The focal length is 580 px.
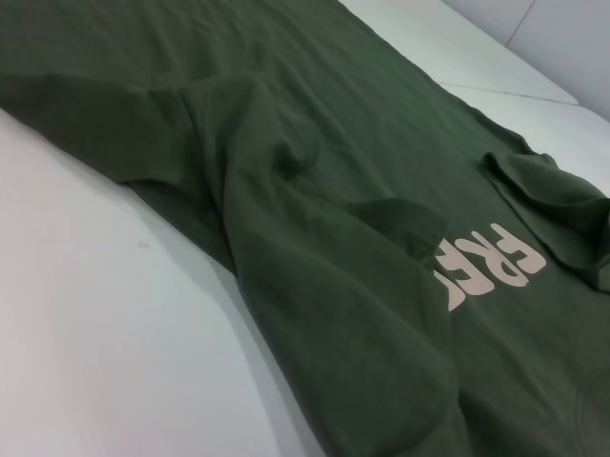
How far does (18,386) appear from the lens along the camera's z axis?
189mm

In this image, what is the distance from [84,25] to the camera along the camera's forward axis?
1.347 ft

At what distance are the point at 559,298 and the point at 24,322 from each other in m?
0.32

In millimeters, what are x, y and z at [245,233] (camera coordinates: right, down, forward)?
(-25, 0, 267)

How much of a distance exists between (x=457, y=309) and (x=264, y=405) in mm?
144

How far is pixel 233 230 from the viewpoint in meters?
0.27

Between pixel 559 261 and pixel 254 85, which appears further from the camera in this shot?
pixel 559 261

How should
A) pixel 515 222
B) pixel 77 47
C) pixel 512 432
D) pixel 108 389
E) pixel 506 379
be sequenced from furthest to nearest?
pixel 515 222 > pixel 77 47 > pixel 506 379 > pixel 512 432 > pixel 108 389

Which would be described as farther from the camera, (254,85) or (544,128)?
(544,128)

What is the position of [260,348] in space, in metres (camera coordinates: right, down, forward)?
(-0.016, 0.049, 0.244)

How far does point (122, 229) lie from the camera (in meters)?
0.27

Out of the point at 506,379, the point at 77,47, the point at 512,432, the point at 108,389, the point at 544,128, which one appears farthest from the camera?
the point at 544,128

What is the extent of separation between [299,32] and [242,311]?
16.43 inches

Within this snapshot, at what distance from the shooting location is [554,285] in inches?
15.52

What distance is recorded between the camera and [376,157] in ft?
1.44

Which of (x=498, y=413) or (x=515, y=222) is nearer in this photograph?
(x=498, y=413)

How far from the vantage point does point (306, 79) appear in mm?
506

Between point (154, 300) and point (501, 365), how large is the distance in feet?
0.58

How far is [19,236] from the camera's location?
238mm

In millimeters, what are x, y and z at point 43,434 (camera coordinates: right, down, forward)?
(-79, 62, 181)

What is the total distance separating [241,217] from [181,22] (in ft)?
0.94

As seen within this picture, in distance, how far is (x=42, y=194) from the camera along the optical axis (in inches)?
10.33

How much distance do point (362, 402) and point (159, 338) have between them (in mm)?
81
